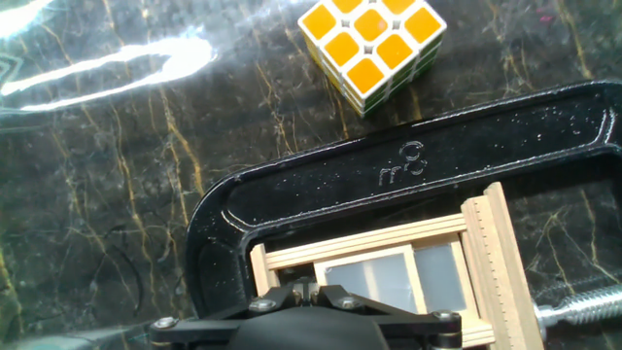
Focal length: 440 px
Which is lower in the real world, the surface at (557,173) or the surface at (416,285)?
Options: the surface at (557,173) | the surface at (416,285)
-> the surface at (557,173)
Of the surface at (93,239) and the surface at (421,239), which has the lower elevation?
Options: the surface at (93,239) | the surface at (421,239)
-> the surface at (93,239)
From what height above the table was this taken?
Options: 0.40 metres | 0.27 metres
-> 0.27 metres
